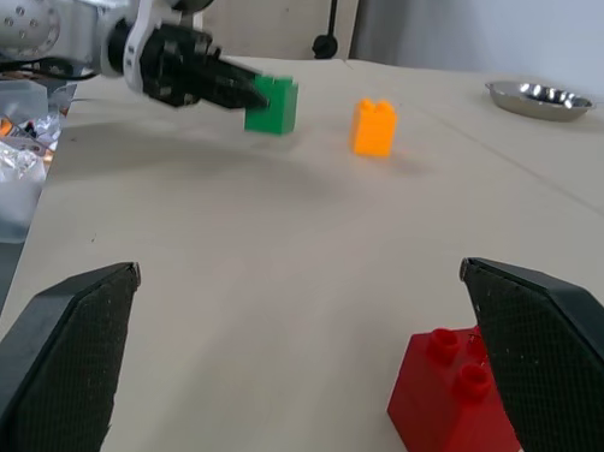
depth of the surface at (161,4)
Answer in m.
It's about 0.357 m away.
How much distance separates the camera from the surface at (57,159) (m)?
Around 0.346 m.
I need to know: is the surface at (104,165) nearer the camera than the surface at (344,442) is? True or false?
False.
